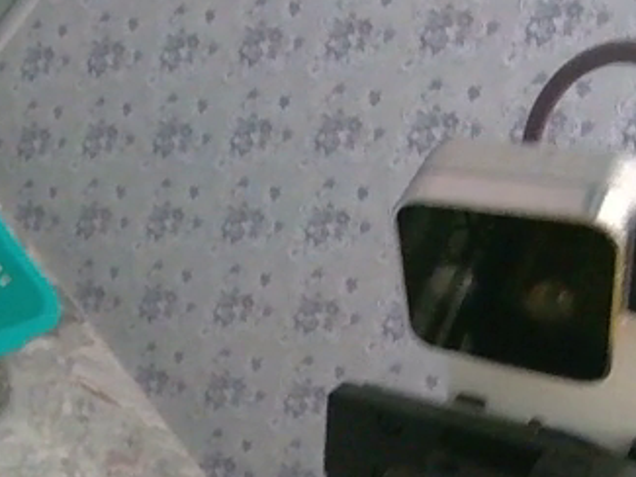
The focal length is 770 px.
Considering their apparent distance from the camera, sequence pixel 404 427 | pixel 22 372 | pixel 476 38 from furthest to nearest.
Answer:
pixel 476 38 > pixel 22 372 > pixel 404 427

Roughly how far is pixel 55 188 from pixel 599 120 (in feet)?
1.783

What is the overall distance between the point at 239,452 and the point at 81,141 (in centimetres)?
37.1

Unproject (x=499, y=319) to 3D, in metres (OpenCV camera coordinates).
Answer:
(0.036, 0.016, 0.158)

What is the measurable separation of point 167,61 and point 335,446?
25.51 inches

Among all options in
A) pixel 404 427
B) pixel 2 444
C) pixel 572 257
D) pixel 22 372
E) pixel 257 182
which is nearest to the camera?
pixel 572 257

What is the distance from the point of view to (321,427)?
2.467ft

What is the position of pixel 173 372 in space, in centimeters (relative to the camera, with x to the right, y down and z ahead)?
(-15.3, 14.2, 79.6)

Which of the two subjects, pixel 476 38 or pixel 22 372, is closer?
pixel 22 372

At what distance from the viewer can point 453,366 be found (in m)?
0.193

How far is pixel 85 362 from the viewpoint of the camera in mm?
686

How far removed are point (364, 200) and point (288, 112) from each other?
0.112 meters

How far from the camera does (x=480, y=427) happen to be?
177mm

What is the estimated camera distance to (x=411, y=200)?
0.151 metres

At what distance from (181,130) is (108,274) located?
6.95 inches

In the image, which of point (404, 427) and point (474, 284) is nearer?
point (474, 284)

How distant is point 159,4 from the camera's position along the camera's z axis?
77.2 centimetres

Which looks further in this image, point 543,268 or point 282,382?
point 282,382

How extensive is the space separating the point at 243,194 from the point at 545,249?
62.7 cm

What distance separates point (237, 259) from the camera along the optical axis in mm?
767

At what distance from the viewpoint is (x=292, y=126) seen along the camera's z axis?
0.741 metres

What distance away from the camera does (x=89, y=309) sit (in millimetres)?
823

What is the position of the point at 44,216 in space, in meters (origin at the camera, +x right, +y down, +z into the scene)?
(-0.306, -0.026, 0.832)
